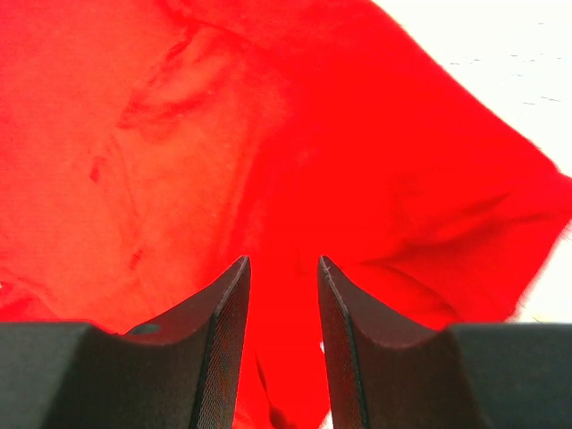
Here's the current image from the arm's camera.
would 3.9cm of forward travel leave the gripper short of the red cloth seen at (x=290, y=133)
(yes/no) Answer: Yes
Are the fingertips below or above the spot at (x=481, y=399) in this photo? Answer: Above
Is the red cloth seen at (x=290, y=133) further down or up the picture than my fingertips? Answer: Up
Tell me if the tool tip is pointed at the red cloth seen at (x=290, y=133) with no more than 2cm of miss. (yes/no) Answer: Yes
